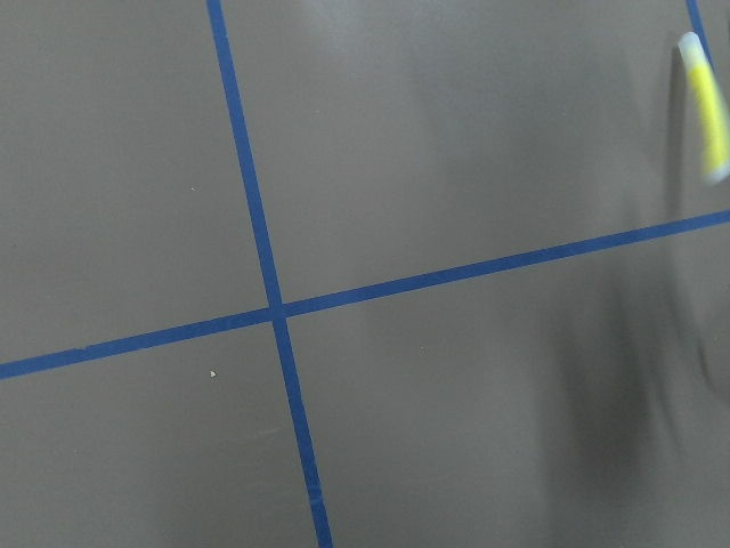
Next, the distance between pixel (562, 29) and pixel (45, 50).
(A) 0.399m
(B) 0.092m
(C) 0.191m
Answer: A
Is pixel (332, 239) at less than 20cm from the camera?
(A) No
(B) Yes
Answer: A
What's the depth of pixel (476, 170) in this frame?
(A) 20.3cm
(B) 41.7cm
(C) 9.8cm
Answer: B
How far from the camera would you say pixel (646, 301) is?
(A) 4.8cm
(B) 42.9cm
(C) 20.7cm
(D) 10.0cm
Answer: B
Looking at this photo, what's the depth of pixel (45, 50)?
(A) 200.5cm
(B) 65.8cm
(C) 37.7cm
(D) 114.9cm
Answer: C
